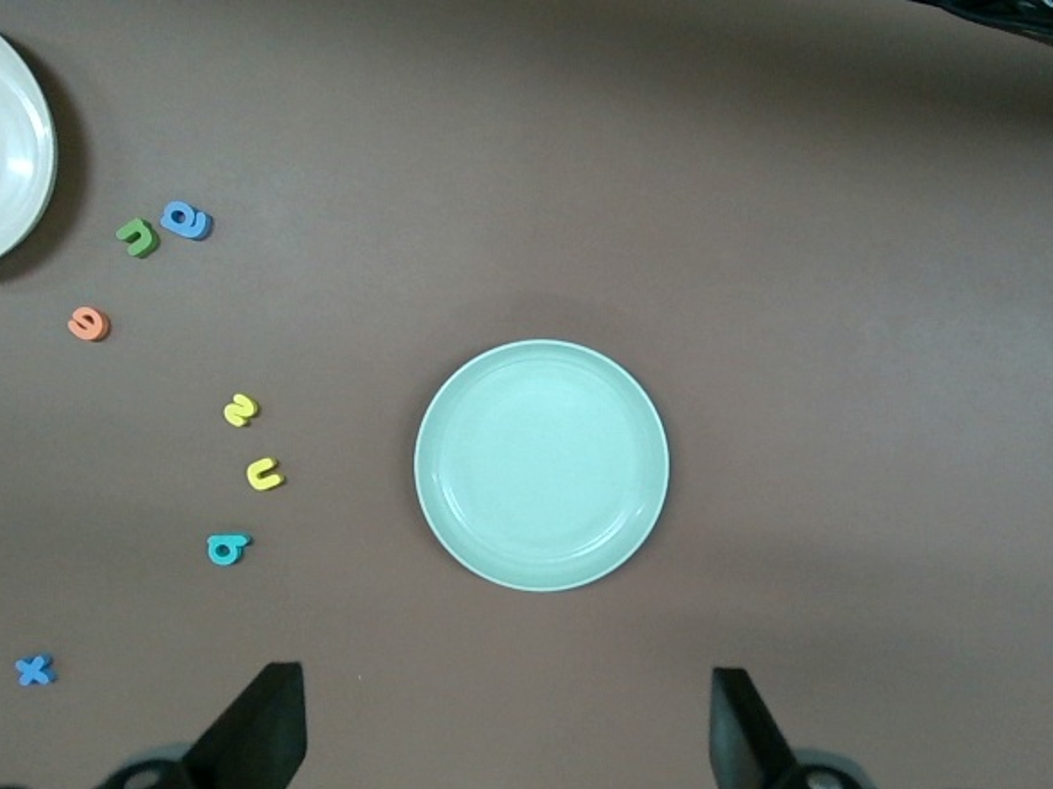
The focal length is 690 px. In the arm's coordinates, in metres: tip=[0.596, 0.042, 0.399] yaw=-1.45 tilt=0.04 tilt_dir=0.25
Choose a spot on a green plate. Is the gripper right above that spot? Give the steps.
Green plate: at (541, 445)
Where the gripper would land: (544, 469)
Error right in the picture ≈ -0.003 m
Error up in the picture ≈ 0.019 m
Picture right, in the arm's axes = (cos(yaw), sin(yaw)) = (cos(-1.45), sin(-1.45)) = (0.121, -0.993)
Picture up, in the arm's axes = (-sin(yaw), cos(yaw)) = (0.993, 0.121)
Move = error right × picture right + error up × picture up = -0.003 × (0.121, -0.993) + 0.019 × (0.993, 0.121) = (0.019, 0.005) m
Goal = tip + move = (0.596, 0.042) + (0.019, 0.005) = (0.615, 0.047) m
Length of the move = √(0.019² + 0.005²) = 0.01965 m
Lined up (within 0.02 m)? 0.01965 < 0.02, so yes
